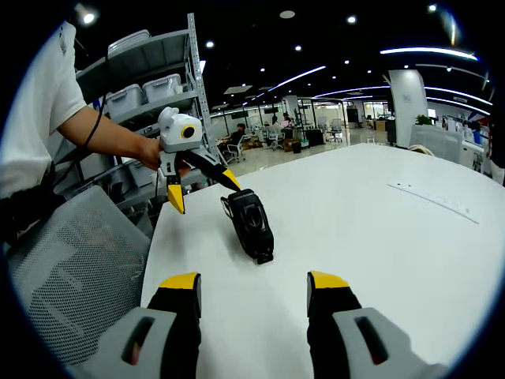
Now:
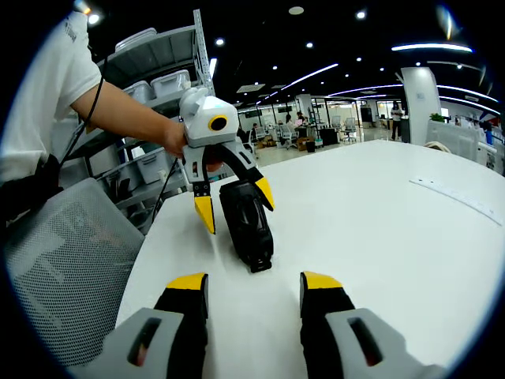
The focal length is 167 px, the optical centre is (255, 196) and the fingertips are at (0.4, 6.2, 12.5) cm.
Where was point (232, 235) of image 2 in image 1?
[238, 235]
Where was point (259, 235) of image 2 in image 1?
[261, 234]
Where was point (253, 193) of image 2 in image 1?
[257, 200]
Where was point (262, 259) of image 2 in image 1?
[266, 253]
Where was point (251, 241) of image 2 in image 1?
[255, 239]
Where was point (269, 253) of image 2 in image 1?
[271, 249]
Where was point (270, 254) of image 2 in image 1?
[271, 249]
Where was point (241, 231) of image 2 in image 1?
[249, 232]
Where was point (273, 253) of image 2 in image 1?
[274, 248]
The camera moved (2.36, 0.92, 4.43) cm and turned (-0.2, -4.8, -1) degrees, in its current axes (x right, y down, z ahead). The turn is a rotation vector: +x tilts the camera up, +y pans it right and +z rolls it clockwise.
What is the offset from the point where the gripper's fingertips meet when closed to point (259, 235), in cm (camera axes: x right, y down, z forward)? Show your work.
In image 1: (261, 234)
Lens distortion: too large to triangulate
Depth by eye ≈ 17.6 cm
Right of the camera = (x - centre x) * depth / focal length = (259 - 255) * 17.6 / 167 = 0.4 cm
Down from the camera = (y - centre y) * depth / focal length = (235 - 196) * 17.6 / 167 = 4.1 cm
From the fingertips = (right, down, depth) - fingertips = (0.4, 4.1, 17.6) - (0.4, 6.2, 12.5) = (0.0, -2.1, 5.1) cm
Is that point where the fingertips would close? no
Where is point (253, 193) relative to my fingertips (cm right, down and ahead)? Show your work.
In image 1: (257, 200)
Lens distortion: small
Without the rotation = (257, 200) rotated by (0.2, 4.8, 1) degrees = (271, 200)
Disparity in x = 271 - 253 = 18 px
Pixels from centre = 271 - 255 = 16 px
Depth = (focal length * move right - pixels from centre * move ahead) / disparity = (167 * 2.36 - 16 * 4.43) / 18 = (394.12 - 70.88) / 18 = 323.24 / 18 = 18.0 cm
Right of the camera = (x - centre x) * depth / focal length = (253 - 255) * 18.0 / 167 = -0.2 cm
Down from the camera = (y - centre y) * depth / focal length = (193 - 196) * 18.0 / 167 = -0.3 cm
From the fingertips = (right, down, depth) - fingertips = (-0.2, -0.3, 18.0) - (0.4, 6.2, 12.5) = (-0.6, -6.5, 5.5) cm
Is that point where the fingertips would close? no
